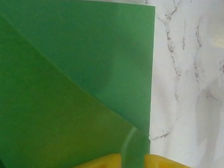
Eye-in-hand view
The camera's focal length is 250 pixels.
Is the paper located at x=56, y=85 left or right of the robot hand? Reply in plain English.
Relative to the gripper, the paper located at x=56, y=85 is on the left.
